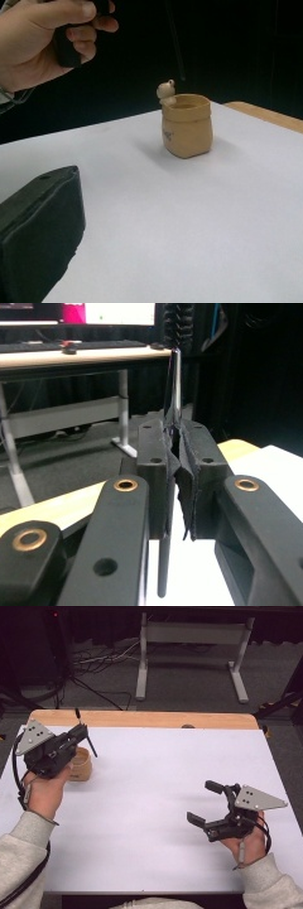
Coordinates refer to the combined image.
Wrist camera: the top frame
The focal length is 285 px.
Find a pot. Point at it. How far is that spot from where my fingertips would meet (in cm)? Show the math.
Where the fingertips would meet: pixel (214, 173), depth ≈ 11.2 cm
Pot: pixel (187, 124), depth ≈ 40.0 cm
Forward = object depth - fingertip depth = 40.0 - 11.2 = 28.8 cm
Right of the fingertips ≈ -1.5 cm
Down from the fingertips ≈ -5.1 cm
Total distance = √(forward² + right² + down²) = √(28.8² + (-1.5)² + (-5.1)²) = 29.3 cm
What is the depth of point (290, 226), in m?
0.282
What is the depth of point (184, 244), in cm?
26.5
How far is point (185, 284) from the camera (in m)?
0.227
